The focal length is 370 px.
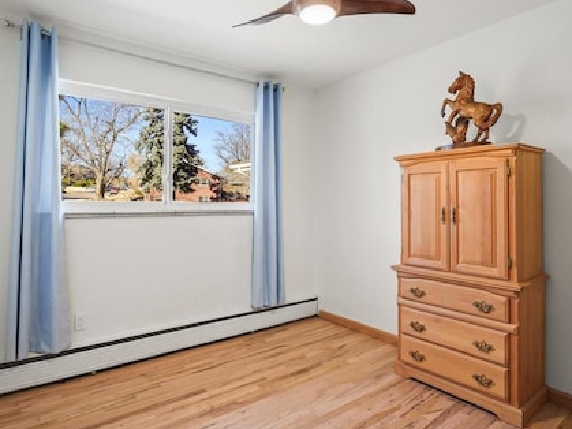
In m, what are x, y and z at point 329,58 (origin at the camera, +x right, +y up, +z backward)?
(0.38, 1.36, -3.19)

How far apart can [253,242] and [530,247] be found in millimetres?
2246

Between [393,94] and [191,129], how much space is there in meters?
1.82

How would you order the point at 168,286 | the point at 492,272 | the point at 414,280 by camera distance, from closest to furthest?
1. the point at 492,272
2. the point at 414,280
3. the point at 168,286

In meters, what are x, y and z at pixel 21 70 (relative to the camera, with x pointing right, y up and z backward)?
(-1.74, 0.95, -2.40)

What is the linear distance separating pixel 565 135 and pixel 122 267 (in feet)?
10.5

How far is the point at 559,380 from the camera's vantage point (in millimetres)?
2358

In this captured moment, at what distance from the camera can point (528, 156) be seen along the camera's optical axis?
2.25 meters

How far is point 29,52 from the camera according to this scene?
2.40 m

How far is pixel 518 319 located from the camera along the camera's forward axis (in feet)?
7.03

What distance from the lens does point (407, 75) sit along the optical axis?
3153 millimetres

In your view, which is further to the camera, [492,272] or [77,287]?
[77,287]

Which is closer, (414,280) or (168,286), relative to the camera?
(414,280)

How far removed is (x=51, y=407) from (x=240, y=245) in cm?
184

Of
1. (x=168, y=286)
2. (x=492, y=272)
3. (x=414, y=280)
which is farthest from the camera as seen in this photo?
(x=168, y=286)

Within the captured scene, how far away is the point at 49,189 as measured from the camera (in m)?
2.47

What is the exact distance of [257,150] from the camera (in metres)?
3.60

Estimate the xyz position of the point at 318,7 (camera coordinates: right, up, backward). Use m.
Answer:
(0.14, 0.90, -1.59)

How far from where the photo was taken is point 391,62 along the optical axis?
10.8 feet

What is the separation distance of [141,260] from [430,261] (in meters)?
2.19

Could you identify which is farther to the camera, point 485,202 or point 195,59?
point 195,59

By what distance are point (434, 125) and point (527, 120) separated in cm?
66

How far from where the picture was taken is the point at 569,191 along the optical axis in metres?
2.29
